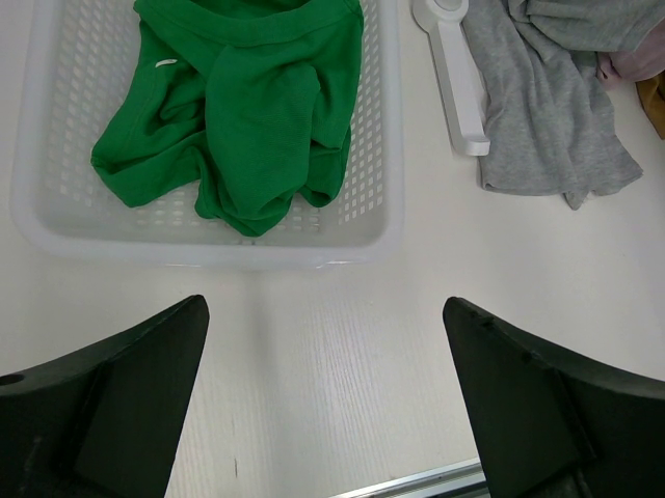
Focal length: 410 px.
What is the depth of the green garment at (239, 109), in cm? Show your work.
Physical size ≈ 19.1 cm
Edge pixels: (127, 94), (349, 124)
Size in pixels = √((349 - 127)² + (124 - 94)²) = 224 px
Depth = focal length · physical size / size in pixels = 410 · 19.1 / 224 = 35.0 cm
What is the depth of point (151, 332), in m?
0.104
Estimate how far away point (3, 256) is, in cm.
33.5
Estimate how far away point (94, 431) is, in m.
0.077
